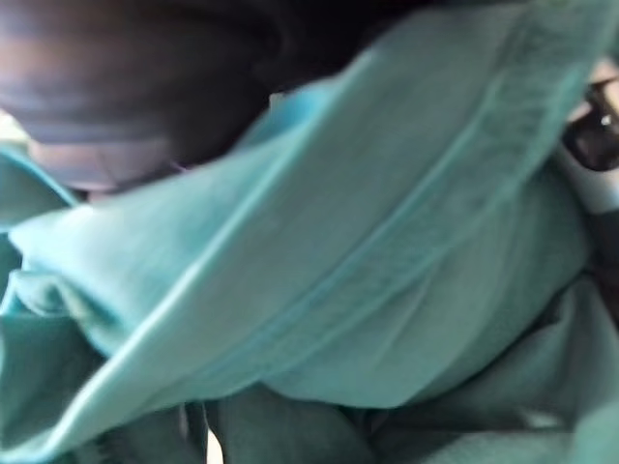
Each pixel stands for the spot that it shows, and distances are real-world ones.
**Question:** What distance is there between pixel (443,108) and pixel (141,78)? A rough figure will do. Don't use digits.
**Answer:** three inches

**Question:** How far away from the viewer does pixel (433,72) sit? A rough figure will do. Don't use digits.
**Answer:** three inches

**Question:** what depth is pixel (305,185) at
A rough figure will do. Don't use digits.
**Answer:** three inches

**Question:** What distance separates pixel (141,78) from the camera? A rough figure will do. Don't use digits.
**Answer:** three inches

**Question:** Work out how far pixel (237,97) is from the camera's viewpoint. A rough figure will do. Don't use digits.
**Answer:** three inches

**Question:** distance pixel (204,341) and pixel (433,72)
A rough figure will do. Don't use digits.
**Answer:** three inches

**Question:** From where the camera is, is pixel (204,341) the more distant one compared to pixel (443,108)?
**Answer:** no

